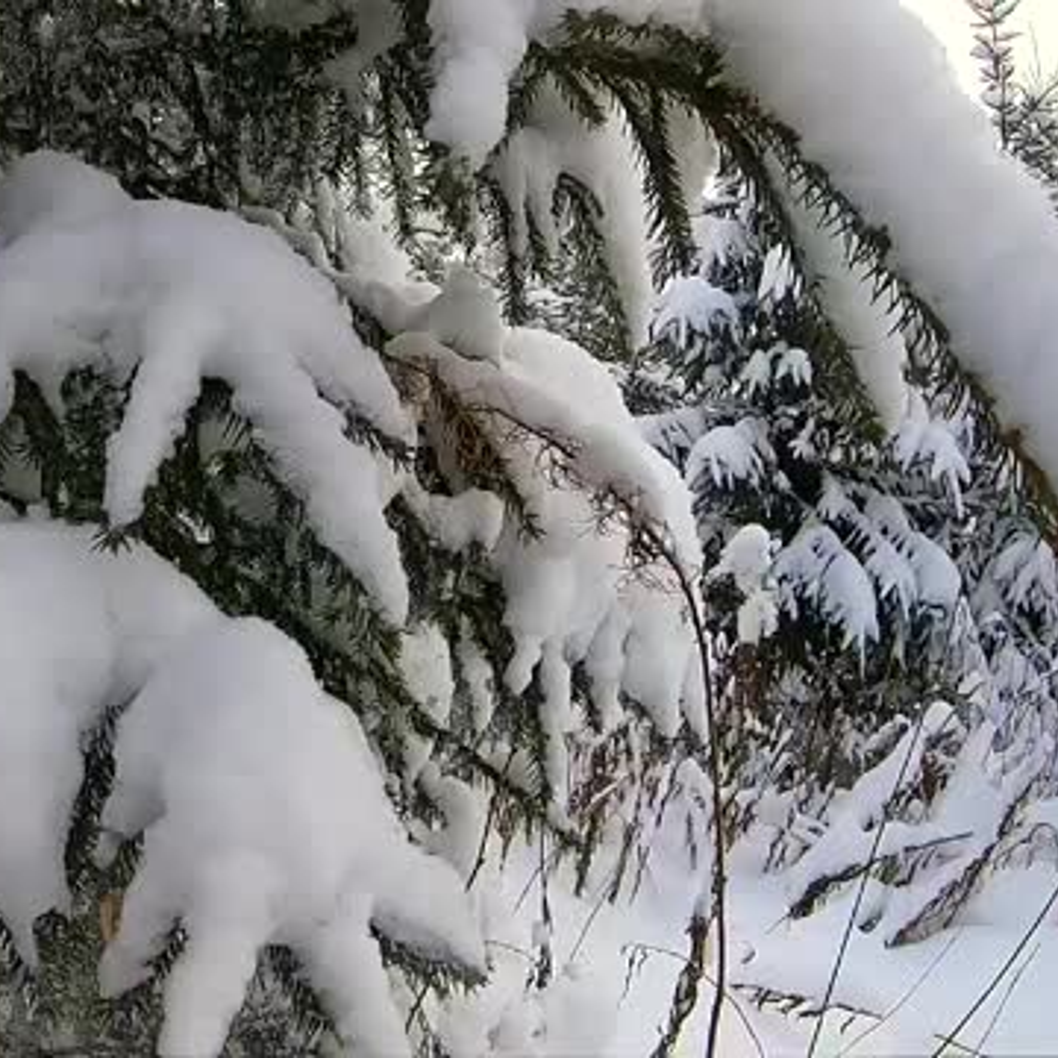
Comparing how far the surface at (239,586) and the surface at (218,730) are from the camera, the nearer is the surface at (218,730).
The estimated depth of the snow mound on branch at (559,492) from the camera is 202 centimetres.
The picture puts the surface at (257,815) at a depth of 163 centimetres.
The surface at (692,13) appears at a camera distance of 185 centimetres.
The distance of the snow mound on branch at (559,492) from the surface at (257,815) is about 54 centimetres.
Measured in 3D, the distance from the surface at (692,13) to the surface at (218,730) is 73 centimetres.
